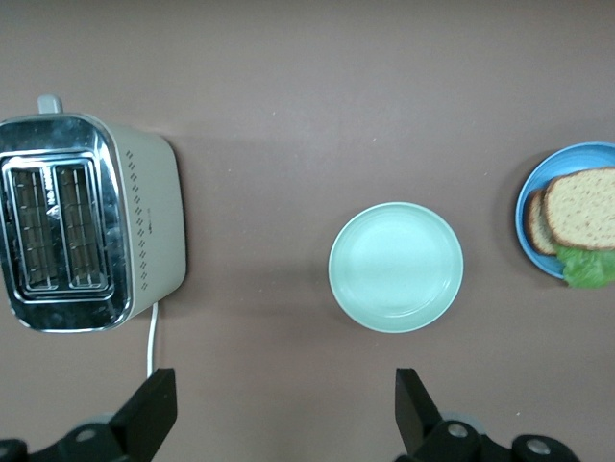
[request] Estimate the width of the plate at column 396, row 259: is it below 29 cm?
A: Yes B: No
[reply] A
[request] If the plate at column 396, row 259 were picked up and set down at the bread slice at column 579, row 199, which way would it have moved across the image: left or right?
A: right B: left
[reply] A
